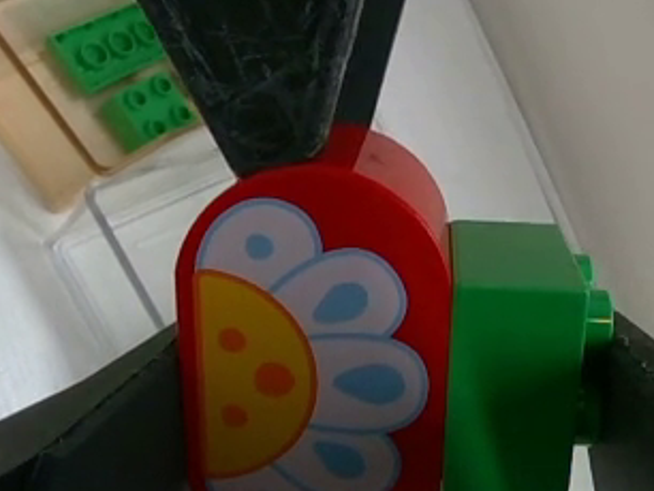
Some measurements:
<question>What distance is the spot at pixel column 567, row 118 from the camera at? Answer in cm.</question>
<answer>roughly 58.4 centimetres</answer>
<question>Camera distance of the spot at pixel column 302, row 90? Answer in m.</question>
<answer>roughly 0.113 metres</answer>
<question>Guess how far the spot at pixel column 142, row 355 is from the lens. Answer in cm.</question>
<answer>roughly 12.4 centimetres</answer>
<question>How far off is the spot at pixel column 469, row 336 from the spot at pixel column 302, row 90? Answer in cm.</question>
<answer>roughly 4.1 centimetres</answer>
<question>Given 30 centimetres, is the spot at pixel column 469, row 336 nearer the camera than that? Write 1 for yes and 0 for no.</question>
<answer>1</answer>
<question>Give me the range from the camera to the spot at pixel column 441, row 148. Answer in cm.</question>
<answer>roughly 54.1 centimetres</answer>
